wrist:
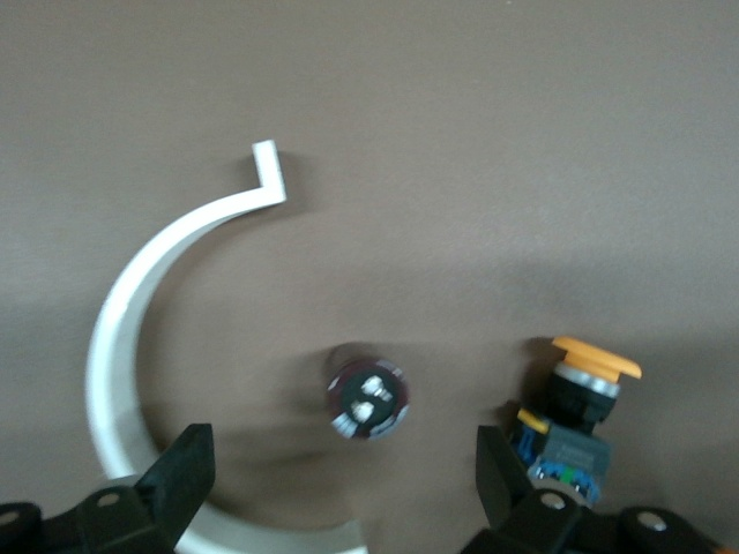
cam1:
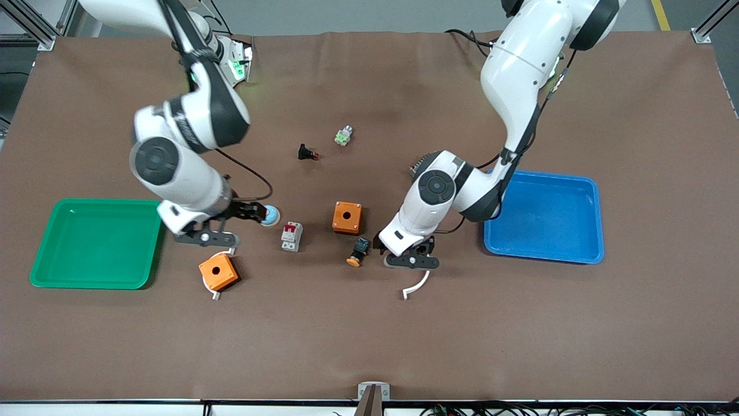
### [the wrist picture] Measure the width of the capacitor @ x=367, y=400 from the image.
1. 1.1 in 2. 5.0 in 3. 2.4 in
1

